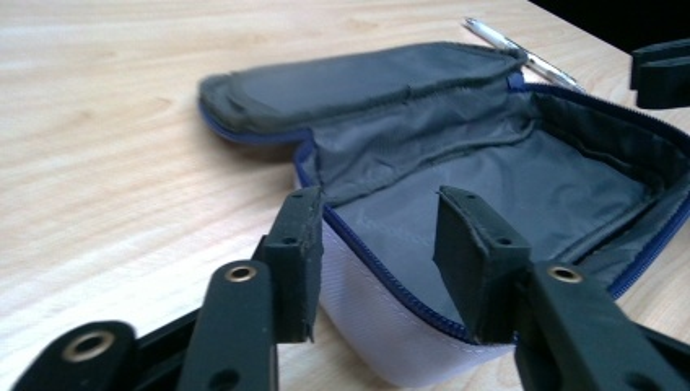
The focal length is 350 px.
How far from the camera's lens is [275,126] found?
0.576ft

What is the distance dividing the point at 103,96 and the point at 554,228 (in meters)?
0.270

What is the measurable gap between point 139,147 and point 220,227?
7.0cm

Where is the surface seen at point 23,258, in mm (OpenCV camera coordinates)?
(-129, 25, 140)

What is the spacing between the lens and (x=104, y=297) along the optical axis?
0.447ft

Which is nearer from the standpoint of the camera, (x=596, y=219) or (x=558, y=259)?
(x=558, y=259)

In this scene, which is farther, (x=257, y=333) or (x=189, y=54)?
(x=189, y=54)

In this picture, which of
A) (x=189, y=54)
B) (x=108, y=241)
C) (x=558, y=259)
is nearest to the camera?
(x=108, y=241)

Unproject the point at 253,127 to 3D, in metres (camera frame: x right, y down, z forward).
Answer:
(-0.046, -0.034, 0.175)

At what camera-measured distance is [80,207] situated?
0.159 m

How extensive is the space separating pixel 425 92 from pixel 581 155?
0.121 meters

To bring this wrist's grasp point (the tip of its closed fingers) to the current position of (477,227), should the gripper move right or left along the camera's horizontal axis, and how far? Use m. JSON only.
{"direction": "right", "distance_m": 0.020}

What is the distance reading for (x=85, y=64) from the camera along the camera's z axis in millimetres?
228

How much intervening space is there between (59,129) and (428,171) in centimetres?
20.5

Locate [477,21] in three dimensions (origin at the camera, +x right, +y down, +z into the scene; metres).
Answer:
(0.143, -0.188, 0.379)

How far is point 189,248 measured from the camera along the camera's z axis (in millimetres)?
156

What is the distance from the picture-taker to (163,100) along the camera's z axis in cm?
21.8

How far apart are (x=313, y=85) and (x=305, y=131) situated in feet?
0.122

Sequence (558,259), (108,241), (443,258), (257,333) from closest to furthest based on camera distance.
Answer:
1. (257,333)
2. (443,258)
3. (108,241)
4. (558,259)

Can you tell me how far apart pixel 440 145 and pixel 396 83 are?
47 mm

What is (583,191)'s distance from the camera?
21.4 centimetres

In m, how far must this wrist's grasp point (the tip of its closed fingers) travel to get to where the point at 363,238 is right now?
0.058

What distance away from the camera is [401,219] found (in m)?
0.182

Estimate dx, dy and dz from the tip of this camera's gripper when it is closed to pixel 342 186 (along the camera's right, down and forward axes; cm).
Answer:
(-1.1, -1.2, 7.4)

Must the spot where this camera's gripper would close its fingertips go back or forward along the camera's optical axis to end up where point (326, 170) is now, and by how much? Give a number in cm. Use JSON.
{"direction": "forward", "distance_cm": 6.9}

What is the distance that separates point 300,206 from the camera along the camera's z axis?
0.090 metres
